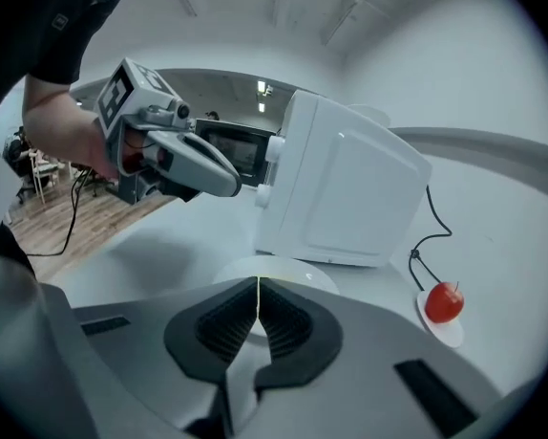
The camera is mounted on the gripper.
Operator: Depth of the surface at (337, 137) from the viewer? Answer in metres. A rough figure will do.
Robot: 0.16
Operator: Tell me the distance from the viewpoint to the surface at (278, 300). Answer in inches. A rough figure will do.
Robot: 3
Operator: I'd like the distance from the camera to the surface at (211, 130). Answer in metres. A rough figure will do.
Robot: 0.51
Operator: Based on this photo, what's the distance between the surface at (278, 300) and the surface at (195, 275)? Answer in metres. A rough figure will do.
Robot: 0.16
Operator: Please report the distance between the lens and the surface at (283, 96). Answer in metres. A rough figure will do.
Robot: 3.53
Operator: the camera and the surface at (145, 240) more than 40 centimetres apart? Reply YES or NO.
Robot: NO.
